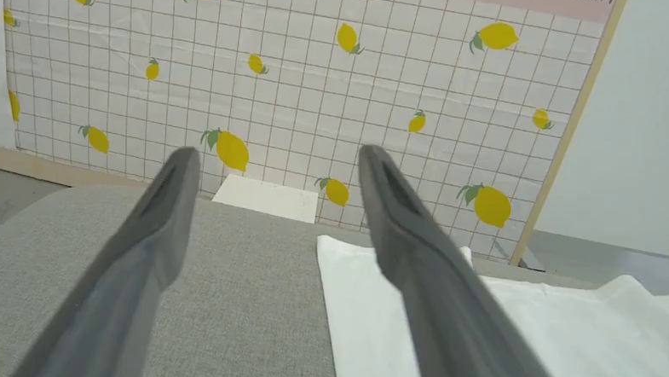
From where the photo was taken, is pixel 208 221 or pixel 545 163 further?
pixel 545 163

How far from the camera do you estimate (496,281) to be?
0.44 metres

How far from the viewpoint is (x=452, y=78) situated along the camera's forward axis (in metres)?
0.87

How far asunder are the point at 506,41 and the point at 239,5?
0.53m

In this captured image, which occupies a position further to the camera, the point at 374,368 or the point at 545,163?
the point at 545,163

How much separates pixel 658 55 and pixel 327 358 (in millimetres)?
1110

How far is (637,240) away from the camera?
123.7 cm

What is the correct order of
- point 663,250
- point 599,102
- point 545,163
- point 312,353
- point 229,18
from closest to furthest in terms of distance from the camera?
point 312,353
point 229,18
point 545,163
point 599,102
point 663,250

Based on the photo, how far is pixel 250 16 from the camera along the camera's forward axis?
808 millimetres

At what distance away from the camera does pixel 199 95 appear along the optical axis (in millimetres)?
888

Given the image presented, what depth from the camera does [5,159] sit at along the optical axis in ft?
3.22

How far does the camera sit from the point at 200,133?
36.64 inches

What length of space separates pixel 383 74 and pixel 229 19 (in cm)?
33.9

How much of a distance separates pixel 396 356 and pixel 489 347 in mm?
267

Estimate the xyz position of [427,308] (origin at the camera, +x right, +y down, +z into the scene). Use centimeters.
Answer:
(1.6, 2.0, 7.9)

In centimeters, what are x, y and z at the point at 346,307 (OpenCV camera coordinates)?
(0.8, 9.3, 35.4)

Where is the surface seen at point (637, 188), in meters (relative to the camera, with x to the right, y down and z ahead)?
(0.749, -0.007, 1.167)

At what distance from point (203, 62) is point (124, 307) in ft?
2.87

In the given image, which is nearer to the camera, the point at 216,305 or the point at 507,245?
the point at 216,305

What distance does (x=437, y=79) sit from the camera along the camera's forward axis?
869 mm

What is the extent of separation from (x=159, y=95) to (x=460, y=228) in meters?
0.75

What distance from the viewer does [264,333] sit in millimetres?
311

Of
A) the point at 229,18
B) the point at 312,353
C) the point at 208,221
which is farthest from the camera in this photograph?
the point at 229,18
